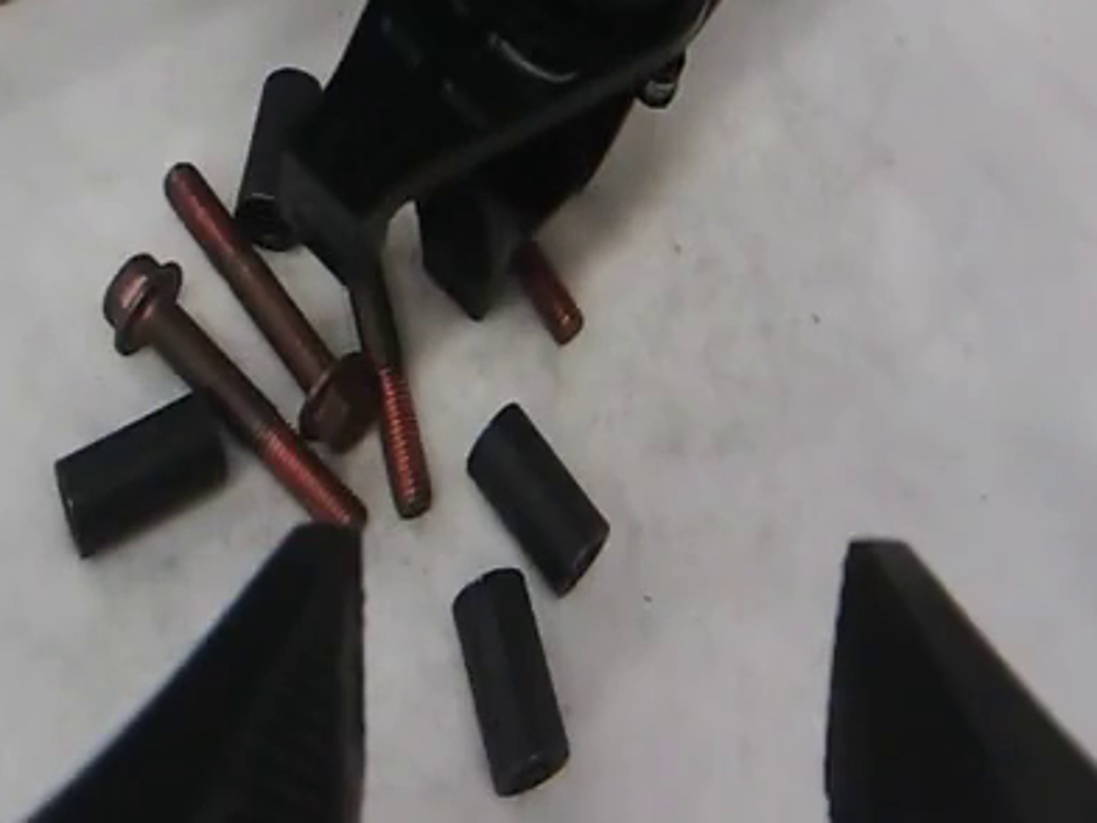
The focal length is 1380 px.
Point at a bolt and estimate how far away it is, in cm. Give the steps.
Pixel: (144, 312)
Edge pixels: (119, 272), (294, 497)
Size in the image = √((294 - 119)² + (497 - 272)²) = 285 px
Real size ≈ 5.9 cm
Depth = focal length × real size / size in the image = 1380 × 5.9 / 285 = 28.6 cm
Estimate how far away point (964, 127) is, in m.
0.38
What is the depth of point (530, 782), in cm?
26.3
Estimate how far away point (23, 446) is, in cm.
28.2
